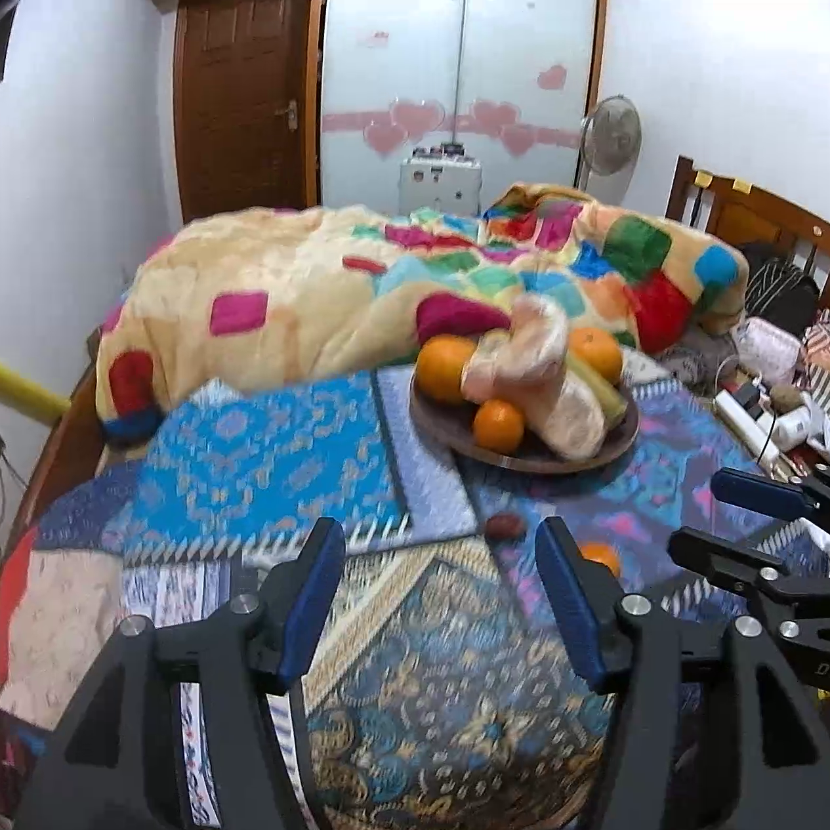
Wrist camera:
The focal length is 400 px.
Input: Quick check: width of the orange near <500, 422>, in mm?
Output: 34 millimetres
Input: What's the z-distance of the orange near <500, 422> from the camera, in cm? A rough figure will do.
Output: 26 centimetres
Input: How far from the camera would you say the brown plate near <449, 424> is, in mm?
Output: 305 millimetres
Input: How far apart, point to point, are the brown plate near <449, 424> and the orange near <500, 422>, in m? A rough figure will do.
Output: 0.05 metres
